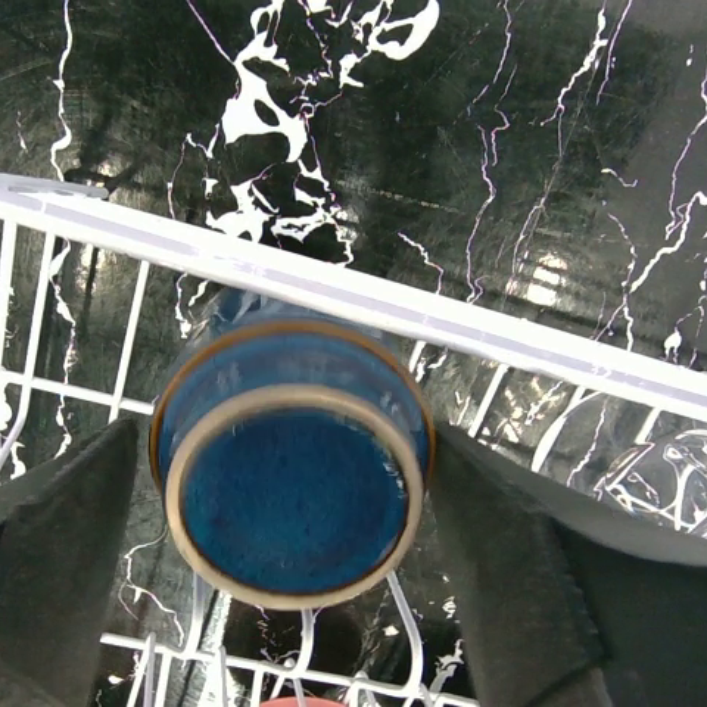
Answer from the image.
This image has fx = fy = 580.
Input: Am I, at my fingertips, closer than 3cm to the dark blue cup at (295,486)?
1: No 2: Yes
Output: 1
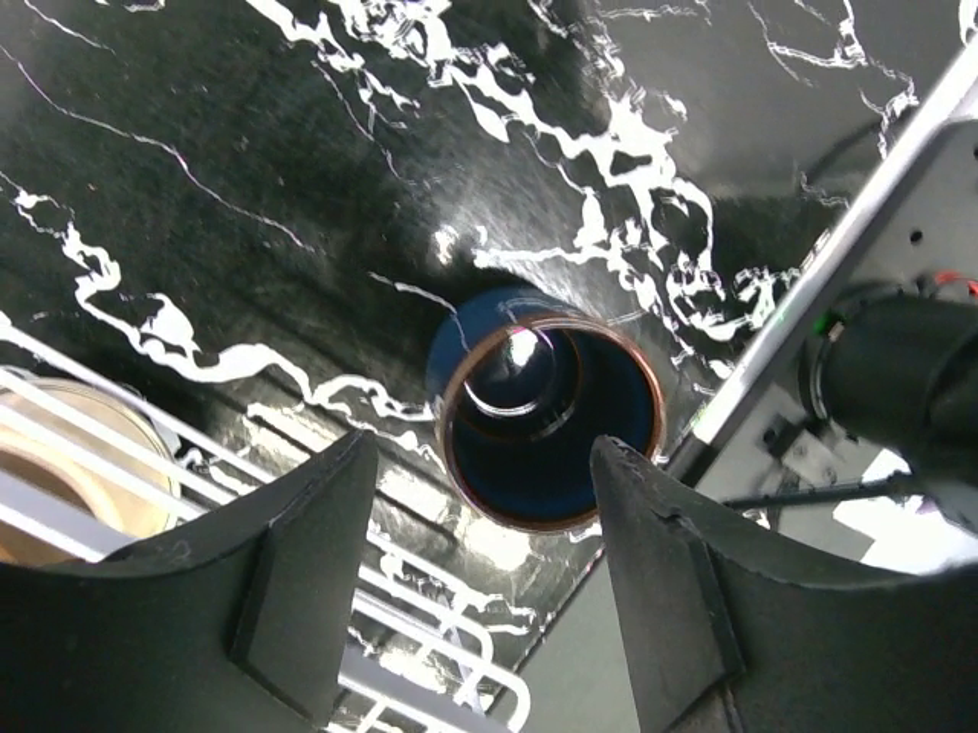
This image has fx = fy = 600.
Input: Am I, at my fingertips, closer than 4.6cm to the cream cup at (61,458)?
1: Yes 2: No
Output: 2
